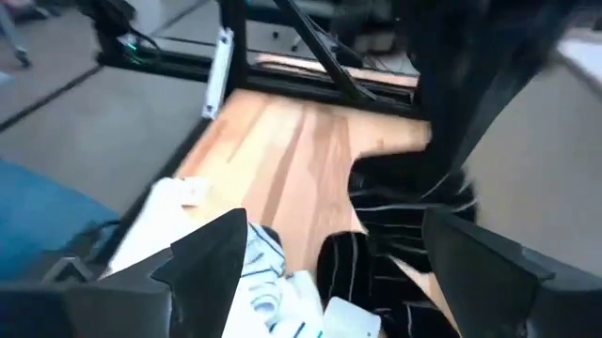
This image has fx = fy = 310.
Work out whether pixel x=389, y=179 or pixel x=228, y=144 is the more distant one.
It would be pixel x=228, y=144.
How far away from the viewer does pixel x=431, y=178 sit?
Somewhere near 16.5 centimeters.
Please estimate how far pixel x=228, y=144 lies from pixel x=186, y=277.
I'd say 40.2 centimeters.
